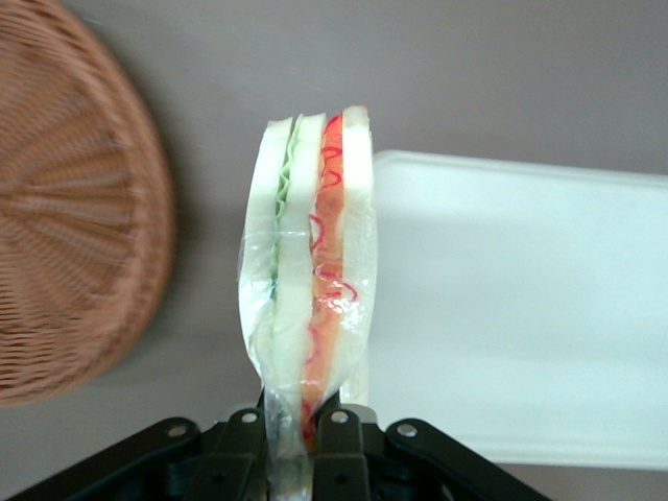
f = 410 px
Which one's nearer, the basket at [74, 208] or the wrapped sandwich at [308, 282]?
the wrapped sandwich
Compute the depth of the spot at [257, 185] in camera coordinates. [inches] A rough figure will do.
around 6 in
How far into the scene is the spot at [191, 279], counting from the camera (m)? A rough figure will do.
around 0.32 m
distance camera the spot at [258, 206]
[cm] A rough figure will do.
around 14 cm
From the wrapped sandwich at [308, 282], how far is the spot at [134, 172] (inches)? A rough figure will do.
around 9 in
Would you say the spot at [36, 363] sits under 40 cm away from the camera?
yes
